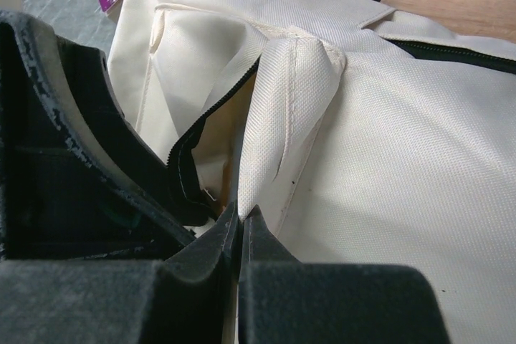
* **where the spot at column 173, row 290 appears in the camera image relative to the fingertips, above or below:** below
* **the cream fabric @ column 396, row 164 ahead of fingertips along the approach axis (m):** 0.044
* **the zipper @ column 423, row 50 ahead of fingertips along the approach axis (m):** 0.114
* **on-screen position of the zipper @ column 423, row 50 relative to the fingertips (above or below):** above
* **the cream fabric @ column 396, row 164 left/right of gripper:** right
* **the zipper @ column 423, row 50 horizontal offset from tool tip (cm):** right 11.8
